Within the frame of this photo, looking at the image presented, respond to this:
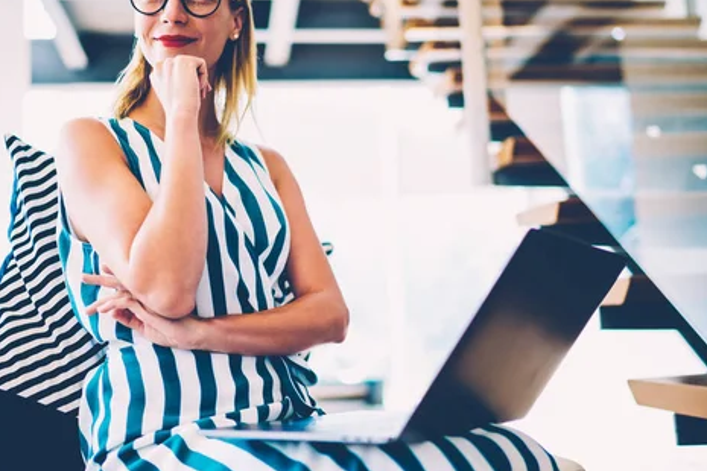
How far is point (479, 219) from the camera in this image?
291 inches

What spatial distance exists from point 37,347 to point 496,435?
78 centimetres

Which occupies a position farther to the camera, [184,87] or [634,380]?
[634,380]

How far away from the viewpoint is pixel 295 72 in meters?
6.52

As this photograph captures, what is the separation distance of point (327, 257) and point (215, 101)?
14.7 inches

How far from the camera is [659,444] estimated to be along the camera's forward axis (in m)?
4.94

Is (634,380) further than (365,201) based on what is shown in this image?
No

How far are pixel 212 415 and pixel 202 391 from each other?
4 centimetres

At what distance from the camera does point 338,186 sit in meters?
7.34

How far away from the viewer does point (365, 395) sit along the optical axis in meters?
7.17

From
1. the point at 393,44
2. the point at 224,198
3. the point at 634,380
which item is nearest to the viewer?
the point at 224,198

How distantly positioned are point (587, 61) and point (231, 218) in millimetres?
2224

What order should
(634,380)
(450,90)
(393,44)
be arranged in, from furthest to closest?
(393,44)
(450,90)
(634,380)

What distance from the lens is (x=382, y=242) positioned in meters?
7.42

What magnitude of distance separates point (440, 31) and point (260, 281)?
11.0ft

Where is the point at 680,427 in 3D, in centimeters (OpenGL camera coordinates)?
(90, -53, -241)

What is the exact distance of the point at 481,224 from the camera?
291 inches

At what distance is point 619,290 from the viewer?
283 centimetres

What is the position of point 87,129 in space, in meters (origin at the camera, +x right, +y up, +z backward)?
(-0.42, 0.16, -1.31)

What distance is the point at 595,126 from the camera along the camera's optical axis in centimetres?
298

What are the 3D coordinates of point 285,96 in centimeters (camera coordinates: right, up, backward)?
(-59, 119, -727)

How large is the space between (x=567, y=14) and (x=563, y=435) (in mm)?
2998

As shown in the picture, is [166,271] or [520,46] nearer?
[166,271]
